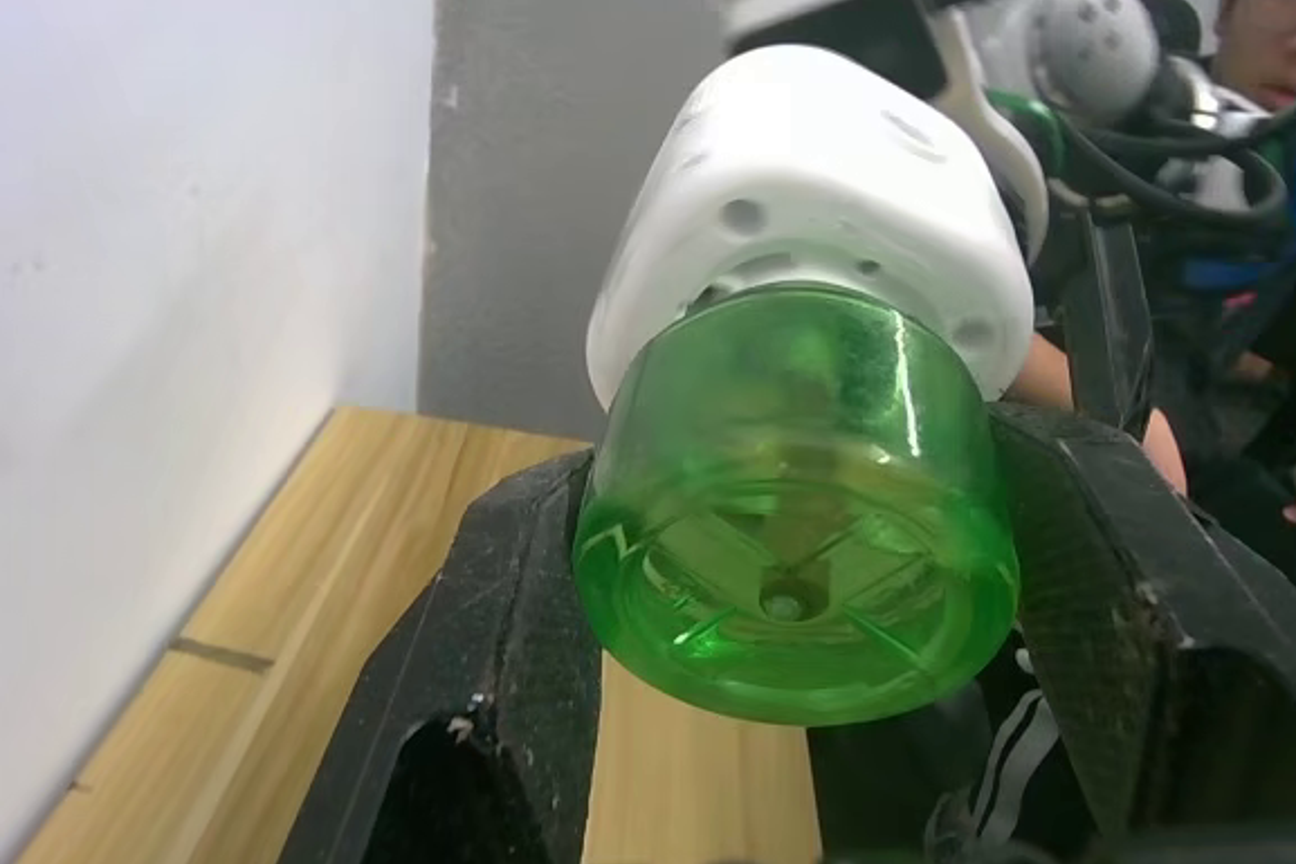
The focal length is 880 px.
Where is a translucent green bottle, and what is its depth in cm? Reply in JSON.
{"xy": [796, 557], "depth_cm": 8.7}
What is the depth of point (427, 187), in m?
0.673
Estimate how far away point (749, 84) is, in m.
0.128
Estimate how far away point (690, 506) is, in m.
0.083
